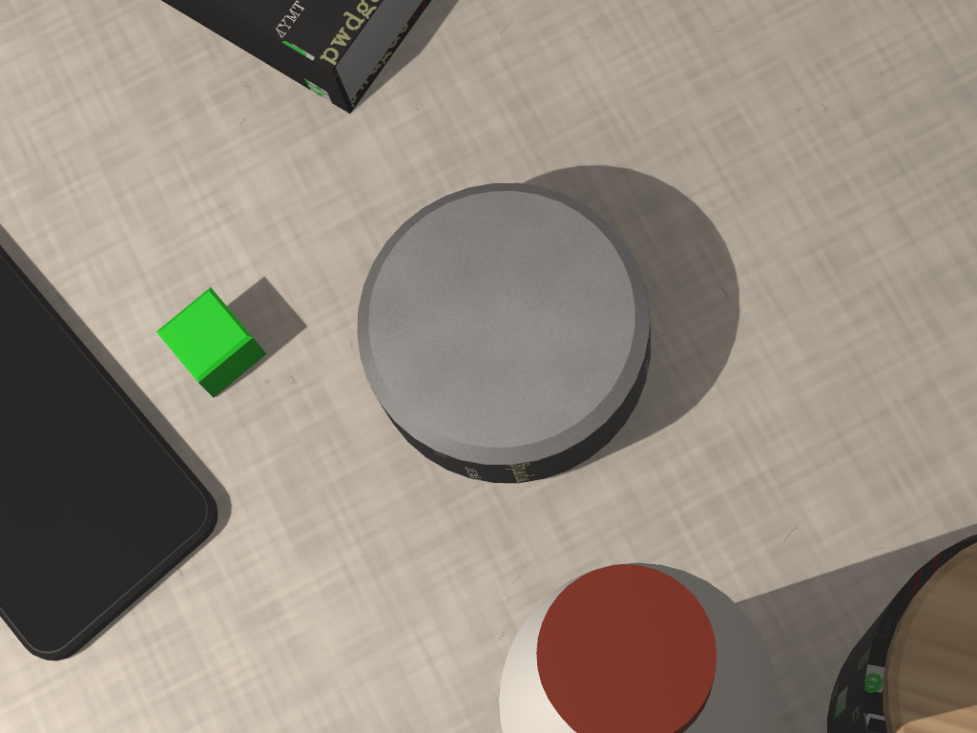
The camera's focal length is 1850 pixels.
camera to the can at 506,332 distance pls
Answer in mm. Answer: 529 mm
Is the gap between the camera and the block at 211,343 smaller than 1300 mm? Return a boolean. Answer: true
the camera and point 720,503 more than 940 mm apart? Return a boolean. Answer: false
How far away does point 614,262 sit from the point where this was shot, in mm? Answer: 532 mm
